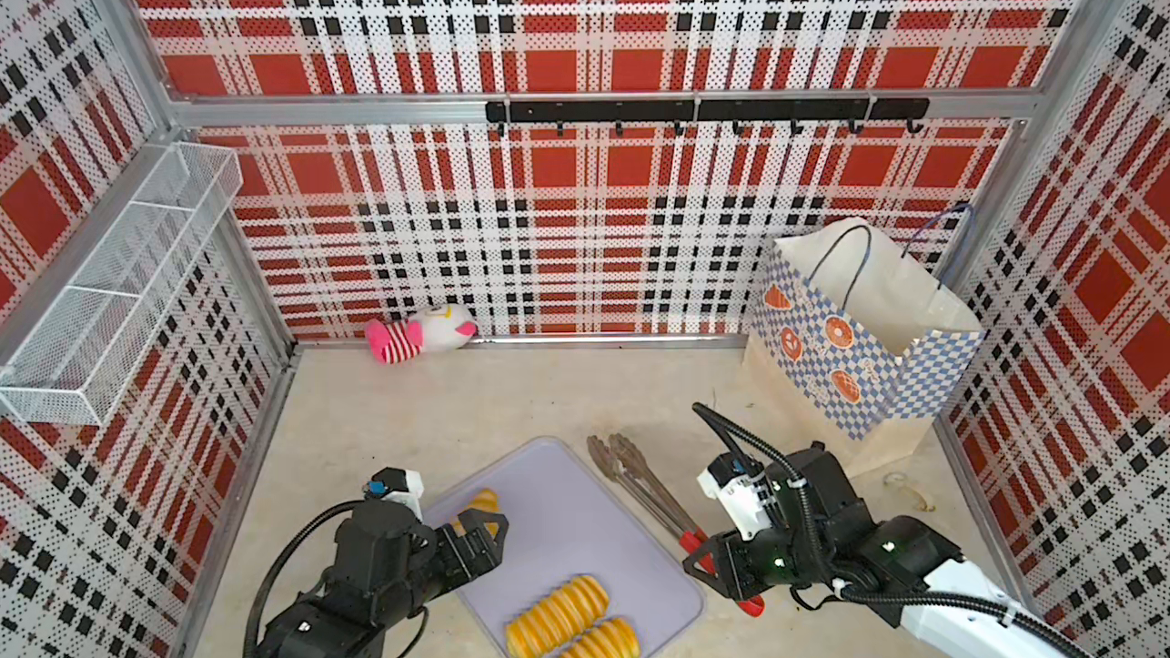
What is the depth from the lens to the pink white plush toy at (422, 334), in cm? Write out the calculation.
Edges: (368, 346), (475, 323)
True size ≈ 18.7 cm
Size in pixels = √((475 − 368)² + (346 − 323)²) = 109 px
Focal length ≈ 670 px
Distance = focal length × true size / size in pixels = 670 × 18.7 / 109 = 114.9 cm
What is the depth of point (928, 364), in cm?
91.5
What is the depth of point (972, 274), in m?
1.103
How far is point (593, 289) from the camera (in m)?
1.219
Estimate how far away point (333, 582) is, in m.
0.586
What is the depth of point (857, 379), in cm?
90.9
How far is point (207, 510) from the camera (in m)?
1.031
